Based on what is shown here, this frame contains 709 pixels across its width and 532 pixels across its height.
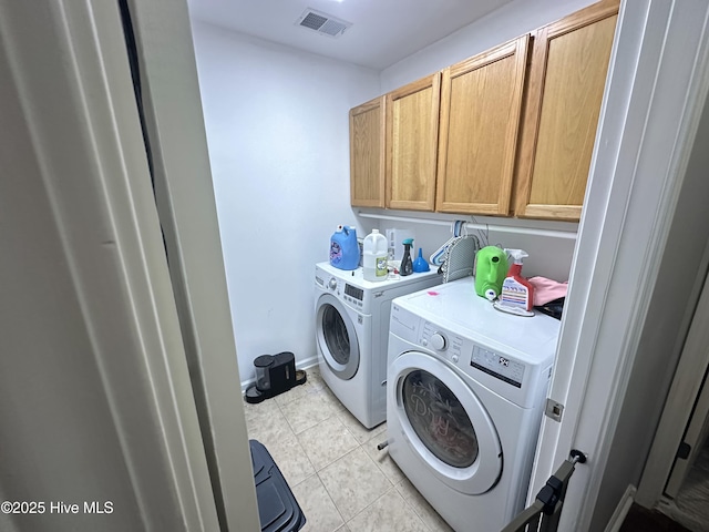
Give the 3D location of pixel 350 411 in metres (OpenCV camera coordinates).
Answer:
(-0.03, 0.96, 1.87)

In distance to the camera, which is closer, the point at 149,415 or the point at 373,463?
the point at 149,415

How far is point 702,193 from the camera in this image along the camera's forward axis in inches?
30.2

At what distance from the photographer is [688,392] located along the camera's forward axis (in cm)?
115

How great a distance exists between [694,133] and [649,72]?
0.51ft

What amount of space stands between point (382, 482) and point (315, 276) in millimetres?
1271

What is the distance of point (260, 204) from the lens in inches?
76.2

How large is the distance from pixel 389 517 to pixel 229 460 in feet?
4.37

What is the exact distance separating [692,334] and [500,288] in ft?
2.26

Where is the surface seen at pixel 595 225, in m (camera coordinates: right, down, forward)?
(0.54, -0.09, 0.64)

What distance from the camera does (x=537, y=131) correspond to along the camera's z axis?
1.13m

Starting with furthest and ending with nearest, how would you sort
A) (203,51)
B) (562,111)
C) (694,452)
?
(203,51) → (694,452) → (562,111)

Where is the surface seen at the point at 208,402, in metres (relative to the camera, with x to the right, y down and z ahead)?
(-0.17, 0.16, 0.33)

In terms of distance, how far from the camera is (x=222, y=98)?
168cm

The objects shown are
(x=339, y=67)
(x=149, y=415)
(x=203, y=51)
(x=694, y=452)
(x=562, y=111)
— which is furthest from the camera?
(x=339, y=67)

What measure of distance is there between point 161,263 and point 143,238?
0.09 feet

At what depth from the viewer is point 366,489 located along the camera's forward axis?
4.66ft

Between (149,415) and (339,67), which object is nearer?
(149,415)

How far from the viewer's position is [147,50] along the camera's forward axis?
0.24 meters

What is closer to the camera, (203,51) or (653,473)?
(653,473)

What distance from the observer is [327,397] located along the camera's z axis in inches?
81.0

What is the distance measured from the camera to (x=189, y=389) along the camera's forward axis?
0.93 ft

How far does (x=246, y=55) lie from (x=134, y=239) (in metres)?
1.99
